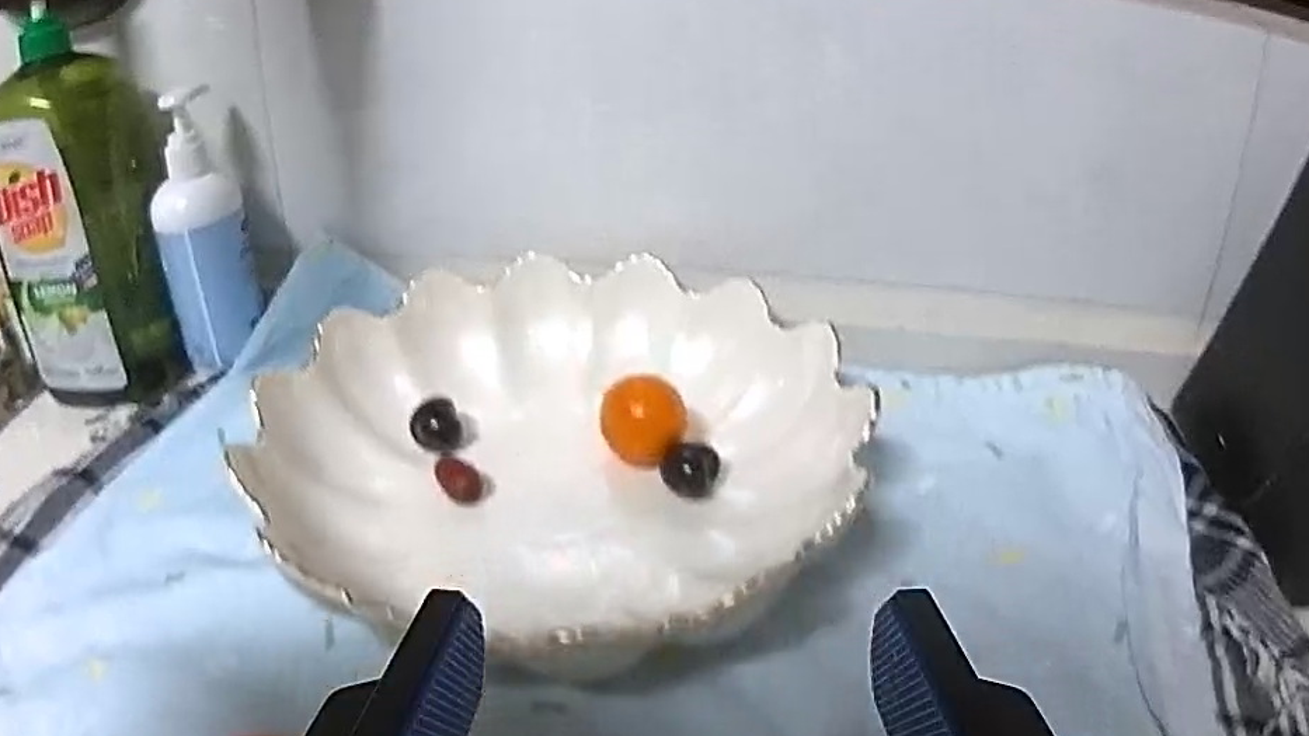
Along the viewing direction, how far away is the bowl @ [582, 562]? 37.5cm
Give your best guess for how wide the orange fruit @ [646, 417] is. 4.2cm
How far away does the light blue cloth @ [155, 638] sit from the point where this was shot? 32.1cm
Please report the distance between the lens and the orange fruit @ [646, 417]. 41.4cm
